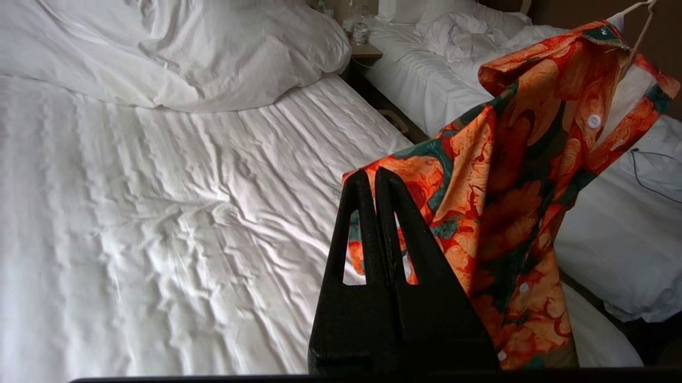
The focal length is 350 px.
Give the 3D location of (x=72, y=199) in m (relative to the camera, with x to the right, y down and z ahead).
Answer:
(-0.503, 0.009, 0.640)

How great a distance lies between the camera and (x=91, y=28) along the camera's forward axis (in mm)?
826

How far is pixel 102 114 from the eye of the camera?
33.48 inches

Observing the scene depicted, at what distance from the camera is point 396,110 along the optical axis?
179.6 centimetres

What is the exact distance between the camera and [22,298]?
0.49m

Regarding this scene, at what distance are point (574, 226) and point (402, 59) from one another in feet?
3.54

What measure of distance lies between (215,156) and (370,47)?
1.34 metres

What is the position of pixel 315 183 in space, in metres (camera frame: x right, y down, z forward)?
(-0.058, -0.027, 0.808)

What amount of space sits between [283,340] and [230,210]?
294 mm

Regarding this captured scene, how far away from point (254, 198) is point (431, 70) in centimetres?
119.3

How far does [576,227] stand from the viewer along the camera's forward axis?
3.732 feet

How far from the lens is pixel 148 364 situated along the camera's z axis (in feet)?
1.50

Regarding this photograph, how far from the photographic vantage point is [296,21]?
3.477ft

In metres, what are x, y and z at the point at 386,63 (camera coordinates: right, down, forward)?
(0.243, -0.689, 1.785)

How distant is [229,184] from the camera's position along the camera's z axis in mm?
756

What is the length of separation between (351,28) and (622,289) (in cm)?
166.4

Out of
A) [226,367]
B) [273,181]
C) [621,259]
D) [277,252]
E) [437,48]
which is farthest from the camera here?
[437,48]

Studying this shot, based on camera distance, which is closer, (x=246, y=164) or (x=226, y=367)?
(x=226, y=367)

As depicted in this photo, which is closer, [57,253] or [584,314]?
[57,253]

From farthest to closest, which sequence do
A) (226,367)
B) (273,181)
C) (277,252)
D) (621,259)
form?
(621,259) → (273,181) → (277,252) → (226,367)

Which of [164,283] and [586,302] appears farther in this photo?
[586,302]

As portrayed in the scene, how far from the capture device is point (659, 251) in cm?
96.4

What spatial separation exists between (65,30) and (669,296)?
70.29 inches
